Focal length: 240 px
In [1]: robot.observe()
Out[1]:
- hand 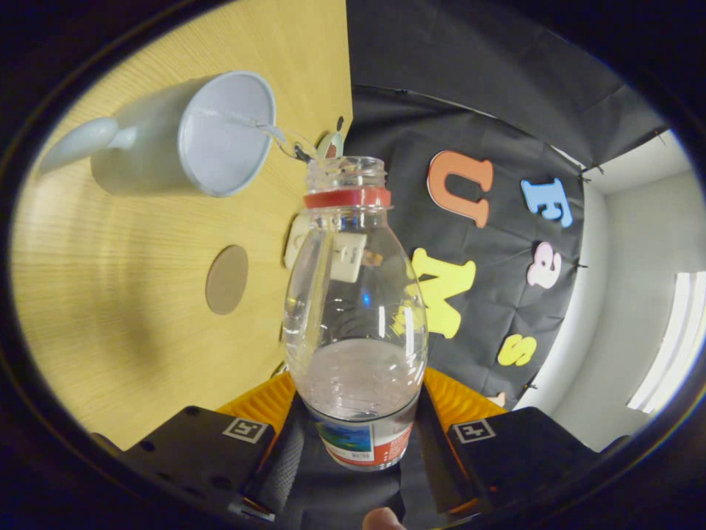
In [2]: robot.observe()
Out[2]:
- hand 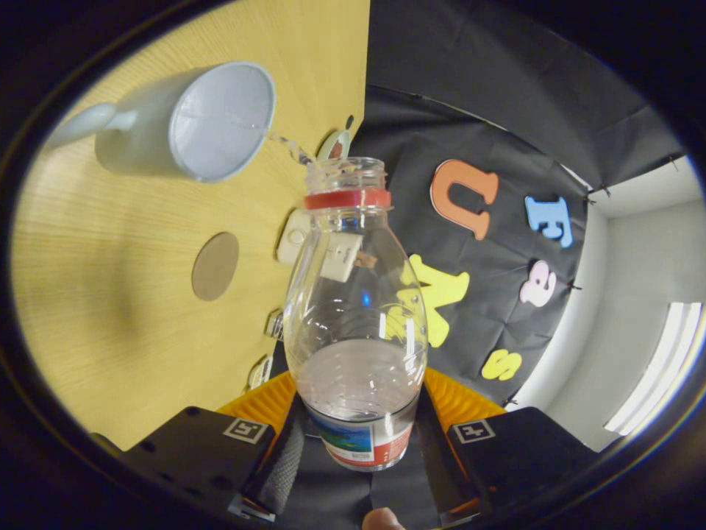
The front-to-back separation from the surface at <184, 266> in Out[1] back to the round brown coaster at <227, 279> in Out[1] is 11.0 cm.
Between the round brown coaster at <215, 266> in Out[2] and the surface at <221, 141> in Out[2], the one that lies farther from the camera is the round brown coaster at <215, 266> in Out[2].
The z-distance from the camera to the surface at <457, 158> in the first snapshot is 83.2 cm.
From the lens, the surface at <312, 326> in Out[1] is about 8.6 cm away.
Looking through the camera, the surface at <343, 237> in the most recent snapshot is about 8.6 cm away.
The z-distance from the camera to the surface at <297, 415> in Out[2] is 8.9 cm.
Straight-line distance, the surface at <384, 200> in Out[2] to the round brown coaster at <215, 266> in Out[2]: 36.5 cm.
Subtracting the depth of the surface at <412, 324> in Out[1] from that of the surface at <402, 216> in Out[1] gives 73.6 cm.
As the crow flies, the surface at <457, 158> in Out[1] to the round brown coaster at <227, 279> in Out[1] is 94.7 cm.
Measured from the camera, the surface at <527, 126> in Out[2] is 65.6 cm away.
